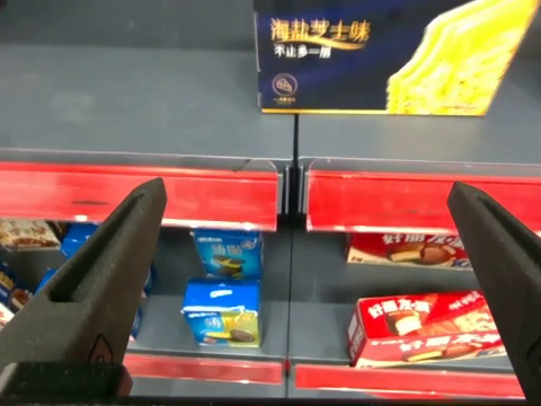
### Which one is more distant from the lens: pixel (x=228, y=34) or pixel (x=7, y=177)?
Pixel (x=228, y=34) is further.

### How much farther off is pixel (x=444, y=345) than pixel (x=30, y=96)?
Pixel (x=444, y=345) sits 0.188 meters further back.

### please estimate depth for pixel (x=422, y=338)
I'd say 0.466 meters.

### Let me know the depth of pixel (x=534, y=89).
Approximately 0.283 meters.

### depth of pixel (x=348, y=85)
It's roughly 0.253 meters from the lens.

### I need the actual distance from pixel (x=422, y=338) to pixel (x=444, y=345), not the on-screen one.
My estimate is 0.046 meters.

